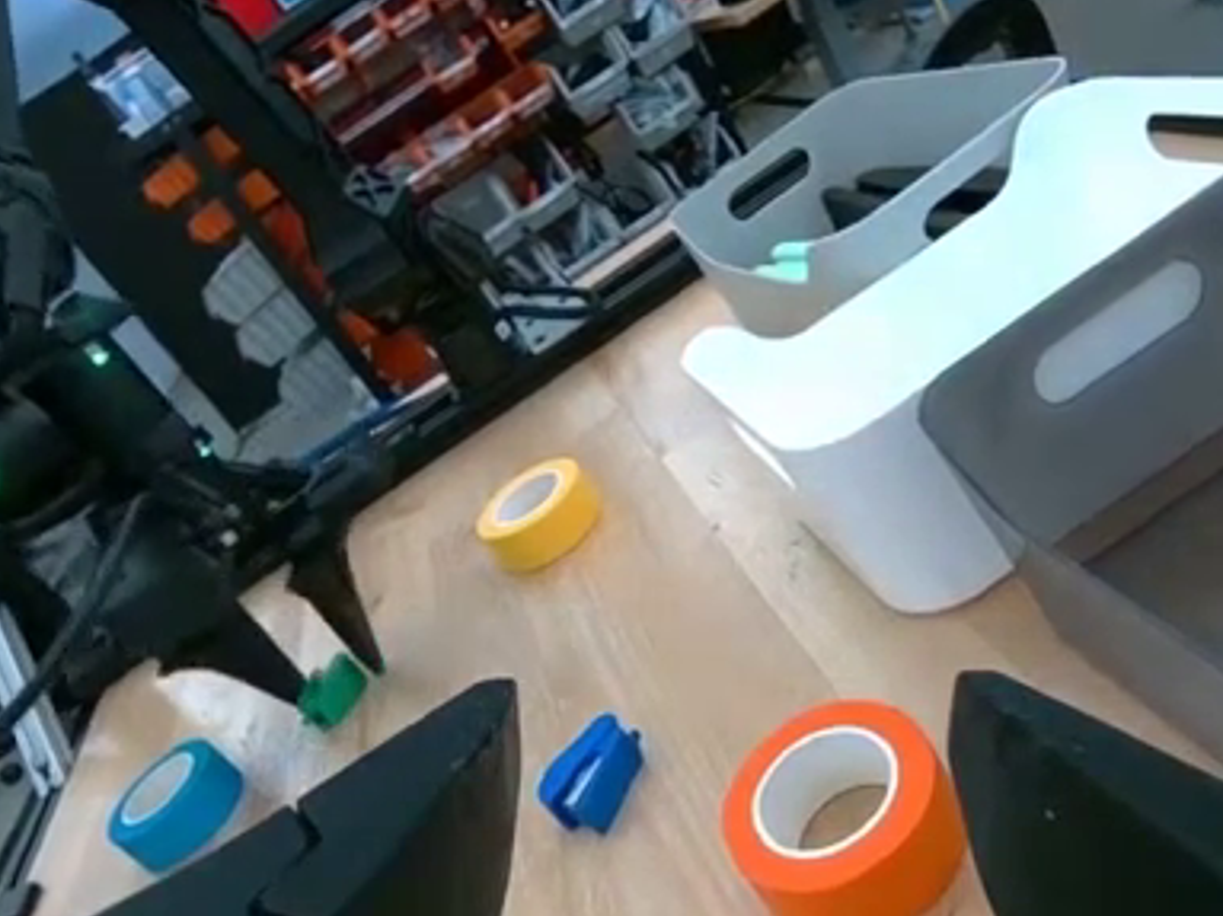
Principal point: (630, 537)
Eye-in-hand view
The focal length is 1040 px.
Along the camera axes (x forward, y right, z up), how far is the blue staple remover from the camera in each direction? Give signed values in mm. (353, -15, -80)
